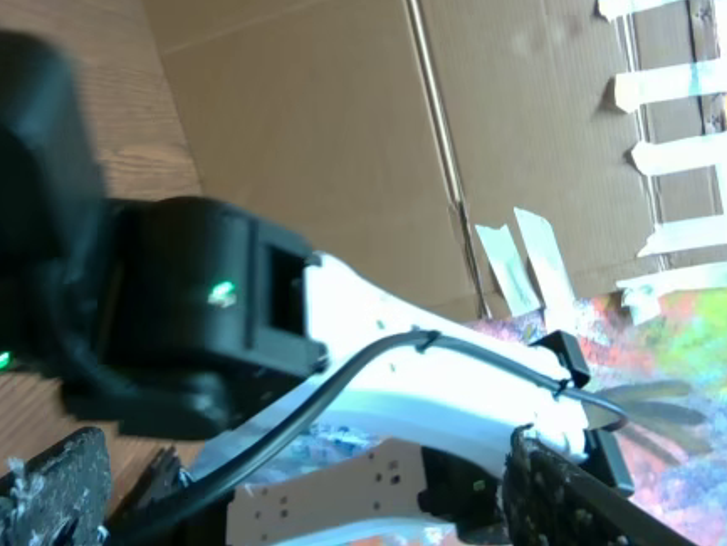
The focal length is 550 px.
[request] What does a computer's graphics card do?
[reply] It processes and produces the images shown on the screen.
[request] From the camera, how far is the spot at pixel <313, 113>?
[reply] roughly 943 millimetres
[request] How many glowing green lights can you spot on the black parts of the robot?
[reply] There are two glowing green lights.
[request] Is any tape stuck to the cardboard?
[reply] Yes, several pale strips.
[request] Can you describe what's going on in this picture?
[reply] A robot arm with black joints and white links reaches across the view, with a dark cable running along it. Behind it are brown cardboard with strips of pale tape, a brightly coloured paint-like surface, and a wood-grain surface at the left.
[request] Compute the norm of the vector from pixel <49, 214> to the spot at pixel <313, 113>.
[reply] roughly 849 millimetres
